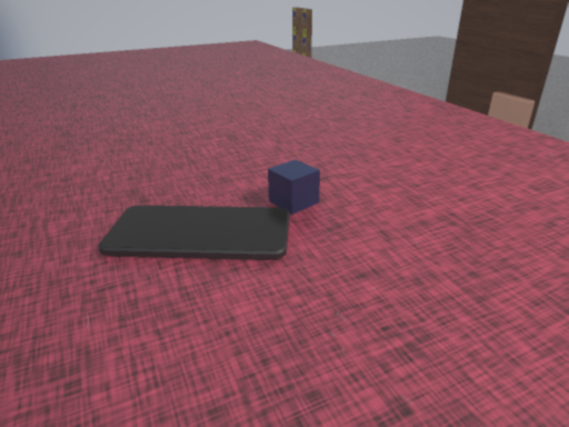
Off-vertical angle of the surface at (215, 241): 90 deg
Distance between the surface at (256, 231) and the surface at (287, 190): 5.3 cm
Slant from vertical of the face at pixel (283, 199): 0 deg
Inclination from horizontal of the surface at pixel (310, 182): 90 deg
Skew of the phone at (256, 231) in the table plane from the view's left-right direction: 3 deg
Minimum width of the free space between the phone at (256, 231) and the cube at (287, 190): 0.5 cm
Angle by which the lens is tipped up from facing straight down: 60 deg
